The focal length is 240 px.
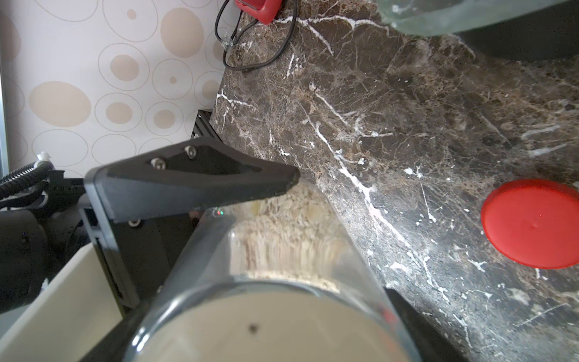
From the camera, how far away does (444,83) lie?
0.914 feet

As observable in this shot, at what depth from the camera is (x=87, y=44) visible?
454 mm

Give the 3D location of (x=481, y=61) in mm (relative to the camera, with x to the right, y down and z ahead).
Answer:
(198, -116, 256)

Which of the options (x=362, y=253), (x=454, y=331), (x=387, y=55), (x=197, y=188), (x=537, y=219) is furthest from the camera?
(x=362, y=253)

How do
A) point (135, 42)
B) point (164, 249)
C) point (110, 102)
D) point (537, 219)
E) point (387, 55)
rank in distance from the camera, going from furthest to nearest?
point (110, 102)
point (135, 42)
point (387, 55)
point (537, 219)
point (164, 249)

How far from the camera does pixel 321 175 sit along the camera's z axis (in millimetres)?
398

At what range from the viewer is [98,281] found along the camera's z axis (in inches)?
4.50

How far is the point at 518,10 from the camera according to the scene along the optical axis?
0.252 ft

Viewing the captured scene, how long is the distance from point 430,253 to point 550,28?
216mm

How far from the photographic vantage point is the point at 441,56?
0.914ft

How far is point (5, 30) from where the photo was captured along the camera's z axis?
1.230 ft

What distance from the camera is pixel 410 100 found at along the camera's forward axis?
302 mm

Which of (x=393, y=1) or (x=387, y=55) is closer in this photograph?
(x=393, y=1)

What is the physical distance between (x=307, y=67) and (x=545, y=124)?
0.995 ft

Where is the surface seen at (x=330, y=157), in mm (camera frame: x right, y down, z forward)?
(64, -36, 385)

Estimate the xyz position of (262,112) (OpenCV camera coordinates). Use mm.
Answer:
(-59, -138, 495)

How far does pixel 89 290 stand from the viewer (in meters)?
0.108

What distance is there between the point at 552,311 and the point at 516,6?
0.275 m

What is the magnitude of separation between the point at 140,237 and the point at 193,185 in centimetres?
4.5

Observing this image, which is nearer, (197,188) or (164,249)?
(197,188)

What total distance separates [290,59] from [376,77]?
17.7 cm

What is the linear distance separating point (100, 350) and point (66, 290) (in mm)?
54

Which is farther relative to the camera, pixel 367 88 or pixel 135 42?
pixel 135 42
